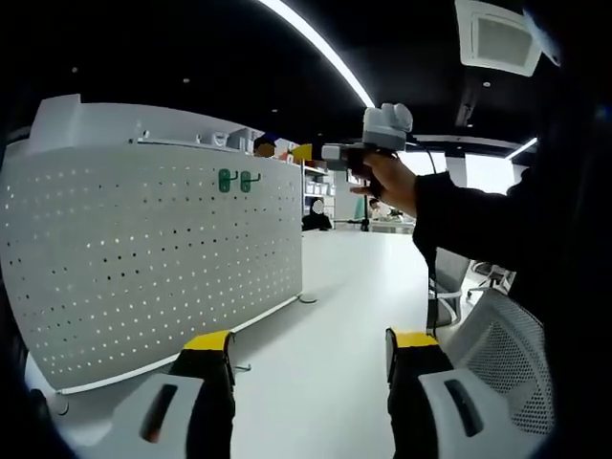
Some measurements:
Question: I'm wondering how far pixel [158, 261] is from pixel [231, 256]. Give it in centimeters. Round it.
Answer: 15 centimeters

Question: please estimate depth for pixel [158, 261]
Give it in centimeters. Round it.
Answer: 25 centimeters

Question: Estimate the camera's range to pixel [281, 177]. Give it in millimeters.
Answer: 475 millimeters

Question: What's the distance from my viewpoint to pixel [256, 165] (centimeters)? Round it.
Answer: 41 centimeters

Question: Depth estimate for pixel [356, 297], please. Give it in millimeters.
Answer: 560 millimeters

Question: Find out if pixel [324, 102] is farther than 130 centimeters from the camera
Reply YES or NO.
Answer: YES

